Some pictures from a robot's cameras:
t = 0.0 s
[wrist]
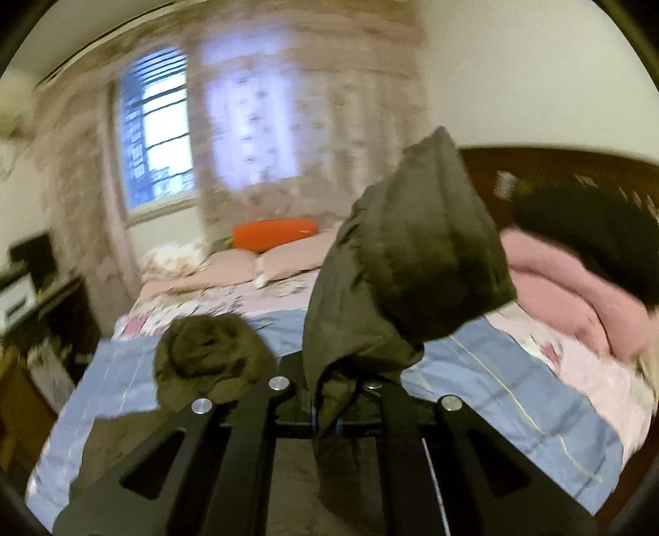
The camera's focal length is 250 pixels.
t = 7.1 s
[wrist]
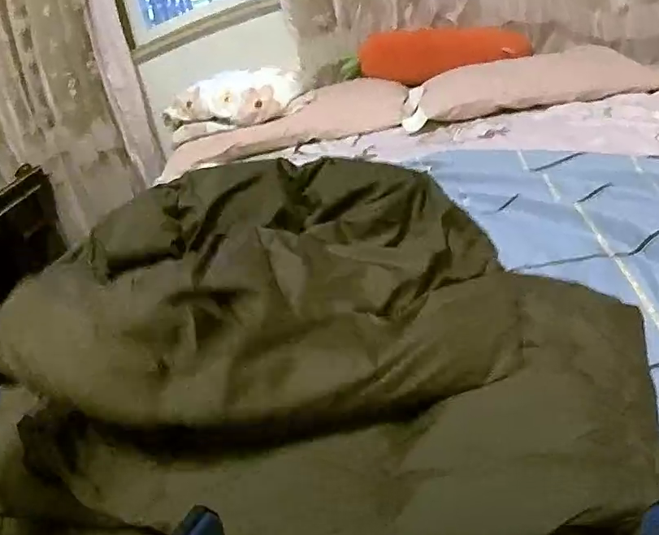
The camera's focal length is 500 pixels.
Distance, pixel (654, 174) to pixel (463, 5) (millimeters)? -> 1040 mm.
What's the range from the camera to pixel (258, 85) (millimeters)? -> 1255 mm.
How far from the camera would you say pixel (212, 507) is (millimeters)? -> 243 mm.
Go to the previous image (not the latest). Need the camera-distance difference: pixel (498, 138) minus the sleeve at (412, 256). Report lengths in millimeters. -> 1002 mm.
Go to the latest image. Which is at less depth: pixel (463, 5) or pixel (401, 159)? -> Pixel (401, 159).
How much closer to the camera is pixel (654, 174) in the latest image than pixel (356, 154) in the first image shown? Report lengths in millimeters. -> 923 mm.
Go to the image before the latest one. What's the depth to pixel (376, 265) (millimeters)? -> 86 mm.
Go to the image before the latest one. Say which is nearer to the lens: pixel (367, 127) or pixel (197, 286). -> Pixel (197, 286).
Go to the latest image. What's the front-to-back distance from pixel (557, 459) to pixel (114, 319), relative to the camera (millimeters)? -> 64 mm.
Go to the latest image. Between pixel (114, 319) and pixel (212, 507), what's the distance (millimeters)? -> 117 mm.
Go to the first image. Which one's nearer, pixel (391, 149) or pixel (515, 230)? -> Pixel (515, 230).
